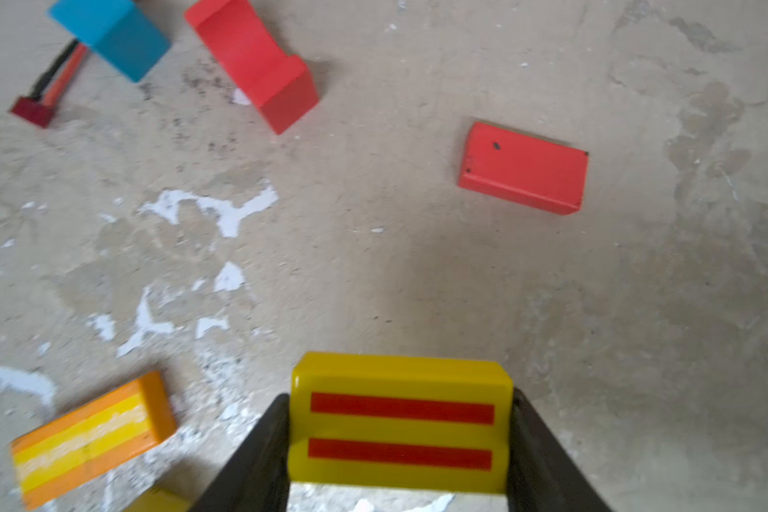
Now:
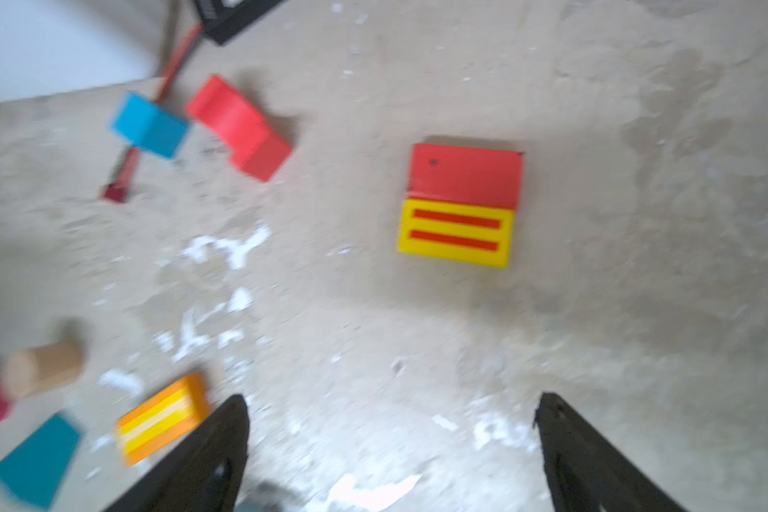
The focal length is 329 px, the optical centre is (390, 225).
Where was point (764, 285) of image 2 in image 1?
out of view
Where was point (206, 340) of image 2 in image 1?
[172, 327]
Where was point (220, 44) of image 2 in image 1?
out of view
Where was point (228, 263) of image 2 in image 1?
[215, 229]
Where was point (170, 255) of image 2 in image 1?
[121, 209]
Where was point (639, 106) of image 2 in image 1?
[680, 125]
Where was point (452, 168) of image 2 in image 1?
[517, 152]
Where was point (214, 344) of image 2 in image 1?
[184, 333]
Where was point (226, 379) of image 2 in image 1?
[200, 380]
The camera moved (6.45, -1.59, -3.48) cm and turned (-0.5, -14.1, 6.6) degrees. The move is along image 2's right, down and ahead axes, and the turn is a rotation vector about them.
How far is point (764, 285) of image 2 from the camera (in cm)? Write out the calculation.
Same point in image 1: out of view, so can't triangulate
Depth by eye: about 15.2 cm
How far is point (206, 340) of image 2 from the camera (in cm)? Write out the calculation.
Same point in image 1: (172, 327)
Lens distortion: small, but non-square pixels can throw off triangulation
Depth by eye: about 22.2 cm
